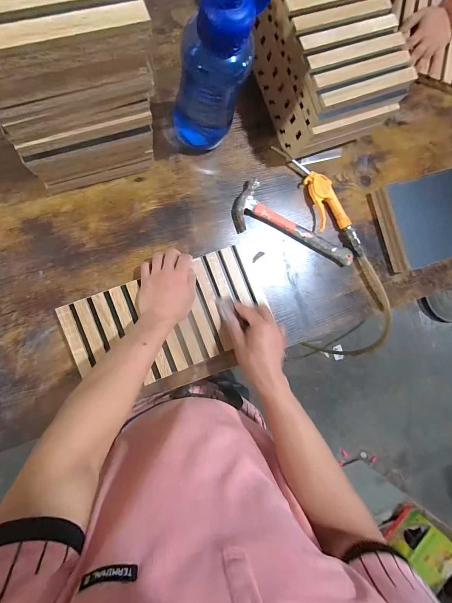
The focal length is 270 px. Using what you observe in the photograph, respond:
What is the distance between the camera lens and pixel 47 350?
0.469 metres

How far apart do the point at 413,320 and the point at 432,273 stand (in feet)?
4.118

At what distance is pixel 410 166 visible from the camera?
0.637m

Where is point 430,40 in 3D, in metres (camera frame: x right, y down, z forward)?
(0.434, -0.564, 0.595)

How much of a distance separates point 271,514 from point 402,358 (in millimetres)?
1776

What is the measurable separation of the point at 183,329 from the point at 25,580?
356mm

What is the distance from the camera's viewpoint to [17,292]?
0.459 m

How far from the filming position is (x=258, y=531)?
250 millimetres

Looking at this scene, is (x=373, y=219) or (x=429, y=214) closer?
(x=373, y=219)

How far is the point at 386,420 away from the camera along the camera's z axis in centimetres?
173.2

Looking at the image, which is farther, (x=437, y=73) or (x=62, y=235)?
(x=437, y=73)

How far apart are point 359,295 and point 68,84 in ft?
2.007

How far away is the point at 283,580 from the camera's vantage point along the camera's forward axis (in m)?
0.211

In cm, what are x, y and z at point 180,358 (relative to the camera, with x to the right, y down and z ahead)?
(-8.7, 10.1, 50.1)

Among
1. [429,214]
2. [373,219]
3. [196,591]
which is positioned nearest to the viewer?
[196,591]

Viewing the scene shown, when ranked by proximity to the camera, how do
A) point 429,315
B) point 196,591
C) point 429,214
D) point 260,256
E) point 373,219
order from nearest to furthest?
point 196,591, point 260,256, point 373,219, point 429,214, point 429,315

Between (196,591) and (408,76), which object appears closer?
(196,591)

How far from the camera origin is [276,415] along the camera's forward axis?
0.424m

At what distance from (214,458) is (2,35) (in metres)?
0.470

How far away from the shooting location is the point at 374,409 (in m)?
1.696

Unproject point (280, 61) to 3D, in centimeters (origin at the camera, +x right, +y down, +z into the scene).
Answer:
(9.4, -42.7, 47.1)

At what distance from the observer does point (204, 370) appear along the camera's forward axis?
53.5 centimetres

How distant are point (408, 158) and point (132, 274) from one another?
65.6 centimetres
